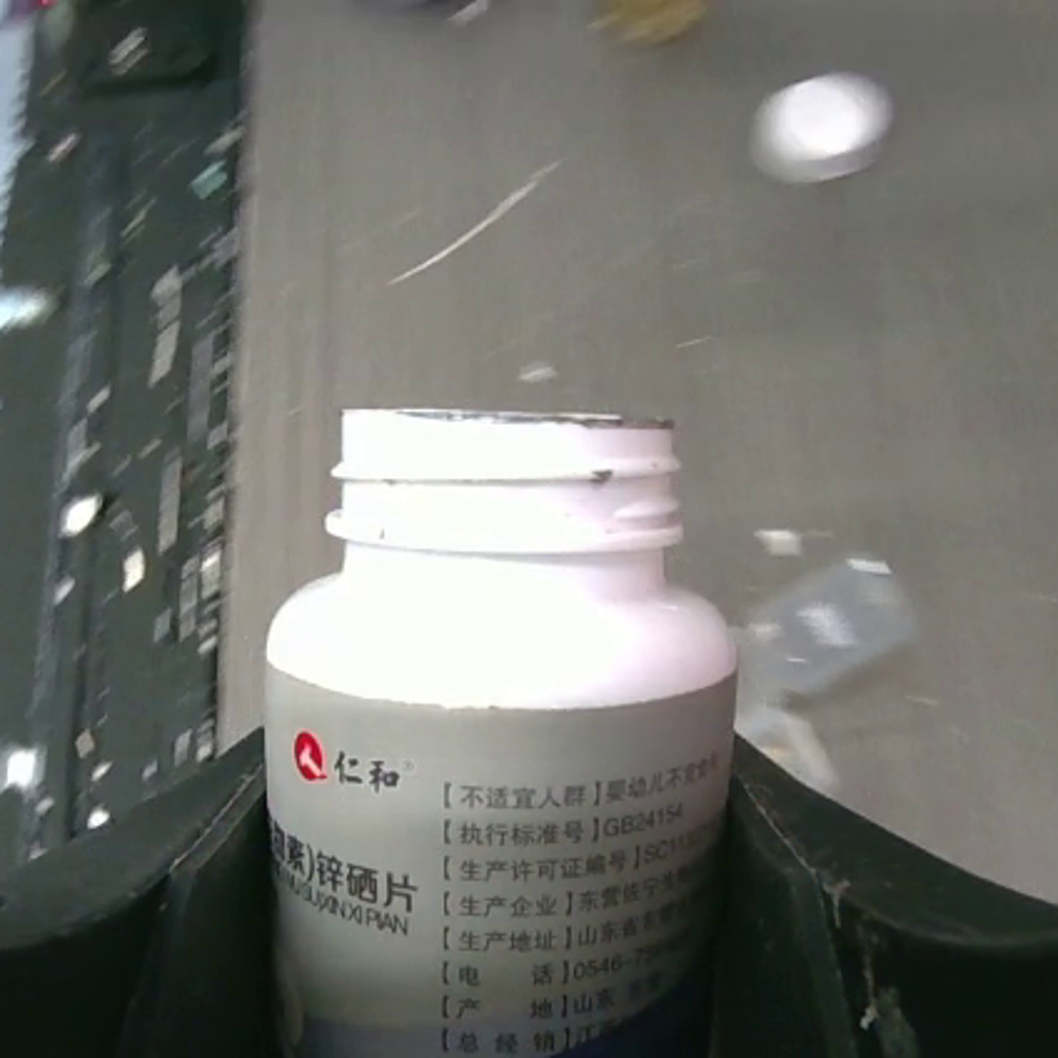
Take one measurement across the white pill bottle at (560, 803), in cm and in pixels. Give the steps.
Physical size ≈ 4.6 cm
Endpoints: (270, 803), (724, 803)
Size in pixels = 724 − 270 = 454 px
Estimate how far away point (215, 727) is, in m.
0.326
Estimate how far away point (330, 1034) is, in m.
0.094
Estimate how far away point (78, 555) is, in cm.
35.4
